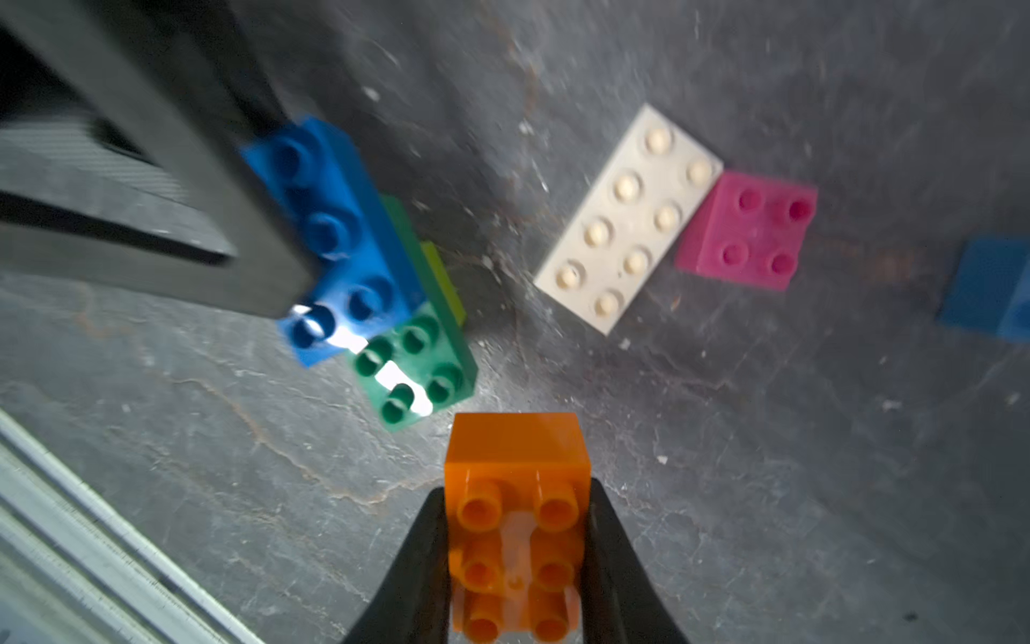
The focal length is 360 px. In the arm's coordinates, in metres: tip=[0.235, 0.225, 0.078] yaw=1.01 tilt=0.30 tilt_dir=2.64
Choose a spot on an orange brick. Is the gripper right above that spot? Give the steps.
Orange brick: pixel (517, 446)
Where the gripper would land: (509, 517)
Error right in the image ≈ 0.003 m
Error up in the image ≈ 0.024 m
Image right, in the arm's axes = (cos(yaw), sin(yaw)) = (cos(1.01), sin(1.01)) = (0.532, 0.847)
Image up, in the arm's axes = (-sin(yaw), cos(yaw)) = (-0.847, 0.532)
Move = error right × image right + error up × image up = 0.003 × (0.532, 0.847) + 0.024 × (-0.847, 0.532) = (-0.019, 0.015) m
Goal = tip + move = (0.235, 0.225) + (-0.019, 0.015) = (0.216, 0.240) m
Length of the move = √((-0.019)² + 0.015²) = 0.024 m
Lined up (within 0.02 m)? 0.024 ≥ 0.02, so no
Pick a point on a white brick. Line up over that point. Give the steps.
White brick: pixel (627, 220)
Where the gripper would land: (509, 517)
Error right in the image ≈ 0.039 m
Error up in the image ≈ 0.074 m
Image right, in the arm's axes = (cos(yaw), sin(yaw)) = (cos(1.01), sin(1.01)) = (0.532, 0.847)
Image up, in the arm's axes = (-sin(yaw), cos(yaw)) = (-0.847, 0.532)
Move = error right × image right + error up × image up = 0.039 × (0.532, 0.847) + 0.074 × (-0.847, 0.532) = (-0.042, 0.072) m
Goal = tip + move = (0.235, 0.225) + (-0.042, 0.072) = (0.193, 0.297) m
Length of the move = √((-0.042)² + 0.072²) = 0.083 m
Lined up before moving (within 0.02 m)? 0.083 ≥ 0.02, so no
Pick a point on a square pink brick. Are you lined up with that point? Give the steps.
Square pink brick: pixel (749, 231)
Where the gripper would land: (509, 517)
Error right in the image ≈ 0.079 m
Error up in the image ≈ 0.071 m
Image right, in the arm's axes = (cos(yaw), sin(yaw)) = (cos(1.01), sin(1.01)) = (0.532, 0.847)
Image up, in the arm's axes = (-sin(yaw), cos(yaw)) = (-0.847, 0.532)
Move = error right × image right + error up × image up = 0.079 × (0.532, 0.847) + 0.071 × (-0.847, 0.532) = (-0.018, 0.105) m
Goal = tip + move = (0.235, 0.225) + (-0.018, 0.105) = (0.217, 0.330) m
Length of the move = √((-0.018)² + 0.105²) = 0.107 m
Lined up (within 0.02 m)? 0.107 ≥ 0.02, so no
